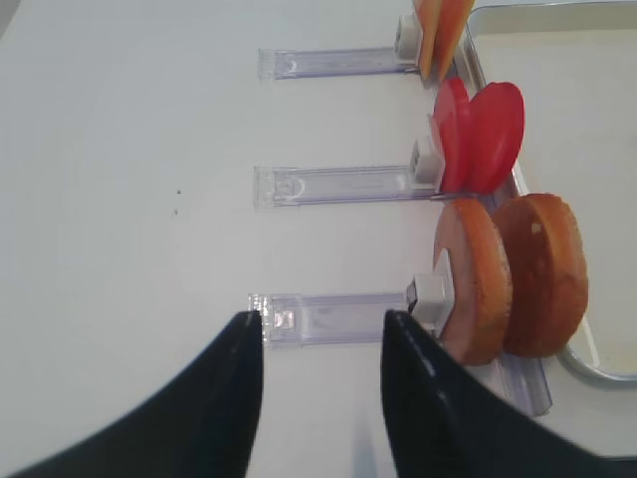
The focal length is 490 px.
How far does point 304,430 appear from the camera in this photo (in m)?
0.299

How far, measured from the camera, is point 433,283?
0.984 feet

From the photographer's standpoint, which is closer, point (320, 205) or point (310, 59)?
point (320, 205)

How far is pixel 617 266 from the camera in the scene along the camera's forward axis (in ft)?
1.158

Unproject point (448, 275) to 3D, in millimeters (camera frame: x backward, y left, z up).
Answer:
(-288, -76, -35)

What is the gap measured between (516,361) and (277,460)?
163 millimetres

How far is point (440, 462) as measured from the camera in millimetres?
72

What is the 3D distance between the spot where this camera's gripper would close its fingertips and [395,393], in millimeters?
25

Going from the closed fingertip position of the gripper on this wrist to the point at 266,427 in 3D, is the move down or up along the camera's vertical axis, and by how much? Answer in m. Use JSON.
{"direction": "down", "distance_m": 0.102}

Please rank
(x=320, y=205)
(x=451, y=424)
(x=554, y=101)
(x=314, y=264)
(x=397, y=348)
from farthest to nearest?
(x=554, y=101) > (x=320, y=205) > (x=314, y=264) > (x=397, y=348) > (x=451, y=424)

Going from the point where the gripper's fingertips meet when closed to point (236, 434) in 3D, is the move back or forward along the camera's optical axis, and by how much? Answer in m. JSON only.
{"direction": "back", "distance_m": 0.032}

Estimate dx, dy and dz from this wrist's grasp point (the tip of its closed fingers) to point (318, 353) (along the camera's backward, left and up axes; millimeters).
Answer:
(-203, 2, -63)

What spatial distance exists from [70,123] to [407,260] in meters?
0.326

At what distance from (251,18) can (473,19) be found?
23.1cm

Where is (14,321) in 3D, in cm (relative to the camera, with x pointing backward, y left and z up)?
(-34.3, 21.3, -7.3)

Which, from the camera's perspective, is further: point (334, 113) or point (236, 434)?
point (334, 113)

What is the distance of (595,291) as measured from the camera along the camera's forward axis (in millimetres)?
344

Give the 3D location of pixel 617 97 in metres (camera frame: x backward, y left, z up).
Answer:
(-0.443, -0.268, 0.108)

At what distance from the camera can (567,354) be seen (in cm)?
31.5

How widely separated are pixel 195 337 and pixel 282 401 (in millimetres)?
74

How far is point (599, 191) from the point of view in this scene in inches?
15.29

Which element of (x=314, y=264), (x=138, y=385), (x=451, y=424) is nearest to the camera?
(x=451, y=424)

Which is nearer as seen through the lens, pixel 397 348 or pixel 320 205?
pixel 397 348

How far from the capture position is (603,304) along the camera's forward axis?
33.9 cm

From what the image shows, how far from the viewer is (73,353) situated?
1.080 ft

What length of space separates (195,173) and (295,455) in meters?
0.232

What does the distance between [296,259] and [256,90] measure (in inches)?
7.40
